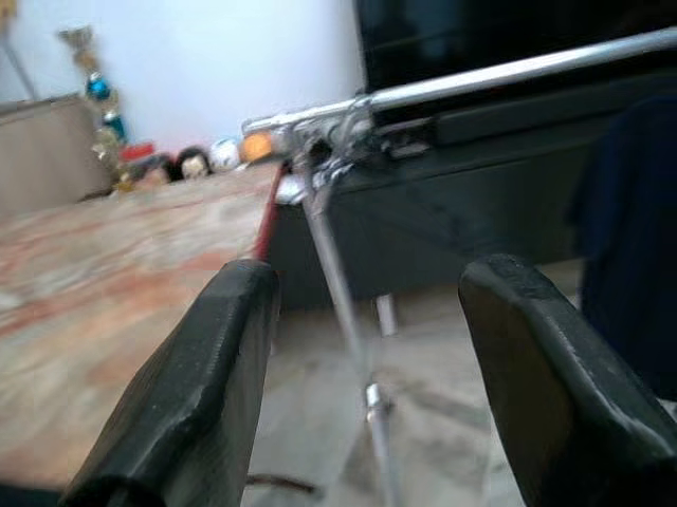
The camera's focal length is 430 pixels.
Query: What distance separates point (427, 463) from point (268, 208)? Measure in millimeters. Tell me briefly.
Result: Around 762 mm.
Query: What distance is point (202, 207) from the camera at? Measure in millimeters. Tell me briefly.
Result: Estimated at 581 mm.
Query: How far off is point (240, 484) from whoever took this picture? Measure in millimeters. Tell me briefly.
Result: Roughly 70 mm from the viewpoint.
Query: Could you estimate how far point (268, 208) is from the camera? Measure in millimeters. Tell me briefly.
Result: 529 mm.
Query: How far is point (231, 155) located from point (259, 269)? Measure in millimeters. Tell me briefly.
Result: 1252 mm or so.
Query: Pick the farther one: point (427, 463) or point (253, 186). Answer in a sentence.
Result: It would be point (427, 463).
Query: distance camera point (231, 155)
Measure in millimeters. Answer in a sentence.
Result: I'd say 1270 mm.
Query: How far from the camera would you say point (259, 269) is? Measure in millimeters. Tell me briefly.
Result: 92 mm.
